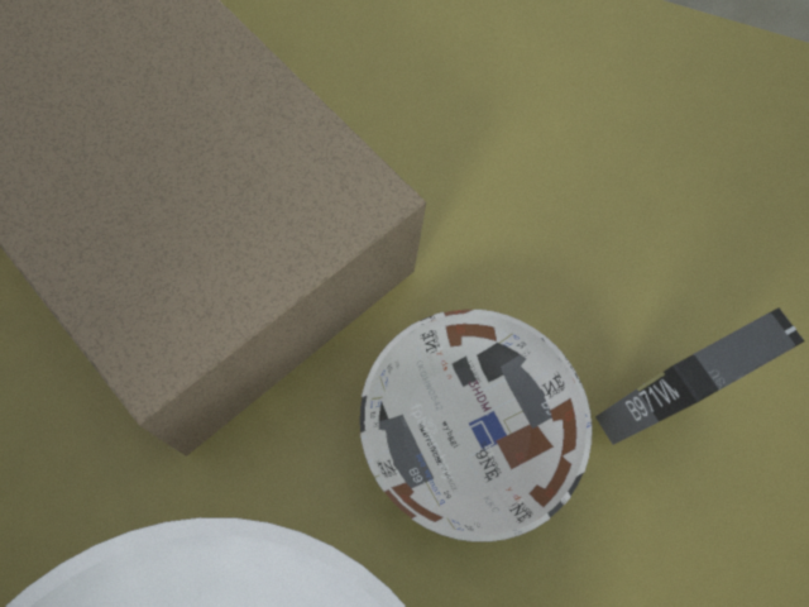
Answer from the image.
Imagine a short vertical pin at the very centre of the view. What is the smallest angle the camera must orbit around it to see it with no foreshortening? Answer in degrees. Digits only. 68
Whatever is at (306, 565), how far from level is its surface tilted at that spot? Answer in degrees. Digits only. 74
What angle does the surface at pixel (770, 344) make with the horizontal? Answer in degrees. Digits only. 0
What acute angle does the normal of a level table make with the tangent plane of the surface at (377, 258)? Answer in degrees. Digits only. 0
